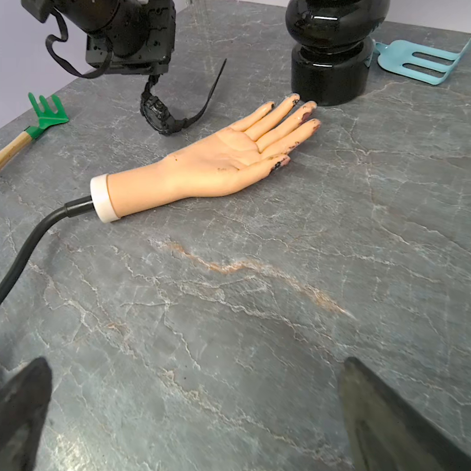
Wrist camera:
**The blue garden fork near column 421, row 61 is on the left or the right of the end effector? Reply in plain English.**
To reach the blue garden fork near column 421, row 61, the hand has to go right.

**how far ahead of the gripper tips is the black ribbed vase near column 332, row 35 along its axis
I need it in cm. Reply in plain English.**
Depth-wise, along the approach, the black ribbed vase near column 332, row 35 lies in front of the fingers by 29.4 centimetres.

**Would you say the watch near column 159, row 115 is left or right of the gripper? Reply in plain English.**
Aligning the TCP with the watch near column 159, row 115 requires a shift to the left.

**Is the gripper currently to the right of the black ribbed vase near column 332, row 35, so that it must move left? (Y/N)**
N.

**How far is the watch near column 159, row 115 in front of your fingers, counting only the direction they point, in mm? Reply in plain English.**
Moving straight along its axis, the tool tip reaches the level of the watch near column 159, row 115 after 315 millimetres.

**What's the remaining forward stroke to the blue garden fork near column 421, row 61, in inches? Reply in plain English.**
The approach-axis offset between the TCP and the blue garden fork near column 421, row 61 is 13.6 inches.

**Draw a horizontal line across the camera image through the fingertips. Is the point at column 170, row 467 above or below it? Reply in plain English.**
In the camera image, the point at column 170, row 467 is below the fingertips.

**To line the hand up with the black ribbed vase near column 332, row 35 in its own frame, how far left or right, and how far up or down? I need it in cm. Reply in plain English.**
The in-plane displacement from the gripper axis to the black ribbed vase near column 332, row 35 amounts to 14.3 centimetres right and 9.5 centimetres up.

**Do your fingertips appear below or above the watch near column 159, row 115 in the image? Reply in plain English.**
In the image, the fingertips are below the watch near column 159, row 115.

